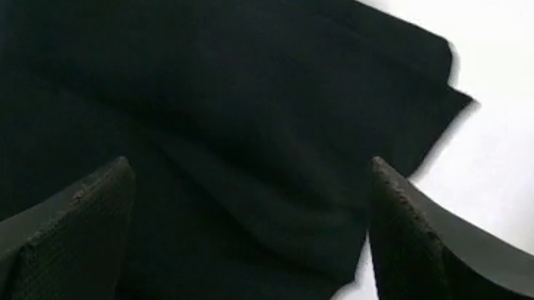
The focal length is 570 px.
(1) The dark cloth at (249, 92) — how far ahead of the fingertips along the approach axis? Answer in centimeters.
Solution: Approx. 9.6 cm.
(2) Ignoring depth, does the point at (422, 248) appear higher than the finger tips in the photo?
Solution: No.
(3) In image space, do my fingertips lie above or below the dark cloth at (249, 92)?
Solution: Below.
